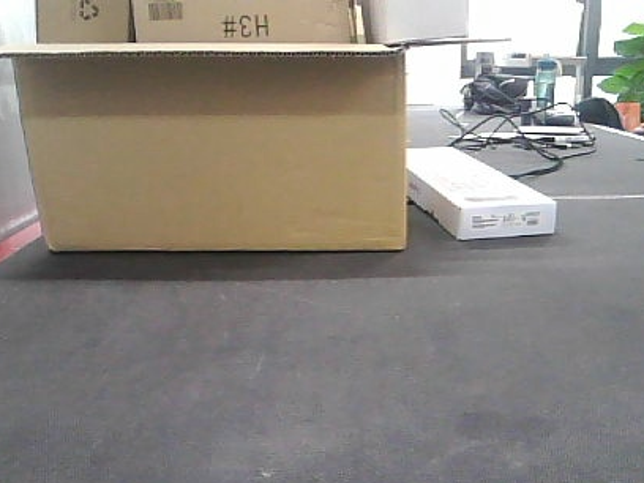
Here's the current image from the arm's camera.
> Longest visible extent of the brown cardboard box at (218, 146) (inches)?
It's about 17.3 in long.
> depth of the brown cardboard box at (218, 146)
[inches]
Somewhere near 36.3 in.
